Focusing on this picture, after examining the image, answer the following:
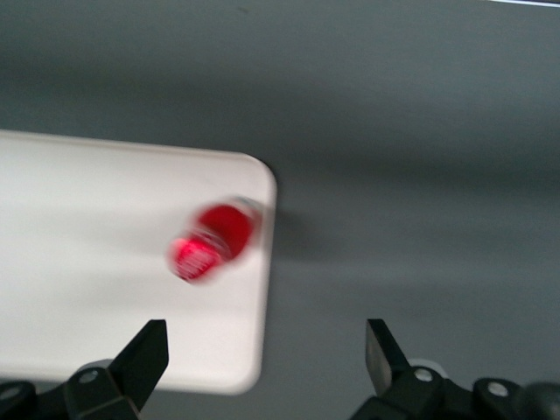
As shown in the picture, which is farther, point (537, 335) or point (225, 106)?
point (537, 335)

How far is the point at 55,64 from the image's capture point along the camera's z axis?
0.349 metres

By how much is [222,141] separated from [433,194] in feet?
0.788

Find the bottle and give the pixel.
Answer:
(214, 238)

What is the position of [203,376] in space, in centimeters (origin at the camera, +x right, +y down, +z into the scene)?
(-9.3, 19.1, 38.5)

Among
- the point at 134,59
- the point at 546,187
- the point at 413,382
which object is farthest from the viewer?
the point at 546,187

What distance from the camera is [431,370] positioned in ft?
0.309

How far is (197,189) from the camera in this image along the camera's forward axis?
36.4 centimetres

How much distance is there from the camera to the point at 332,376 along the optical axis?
39.3 cm

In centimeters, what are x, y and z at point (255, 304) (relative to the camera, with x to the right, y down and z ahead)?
(-3.1, 10.6, 37.8)

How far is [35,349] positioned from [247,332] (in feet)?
0.784

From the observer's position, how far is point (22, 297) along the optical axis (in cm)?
37.0

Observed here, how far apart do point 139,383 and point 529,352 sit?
45.9 centimetres

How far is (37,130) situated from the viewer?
0.354 meters

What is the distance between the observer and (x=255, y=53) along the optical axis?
35.5 cm

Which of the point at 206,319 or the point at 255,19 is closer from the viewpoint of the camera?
the point at 255,19

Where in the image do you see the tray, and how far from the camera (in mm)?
(79, 227), 364 mm

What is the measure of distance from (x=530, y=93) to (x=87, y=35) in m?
0.481

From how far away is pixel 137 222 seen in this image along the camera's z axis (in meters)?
0.366
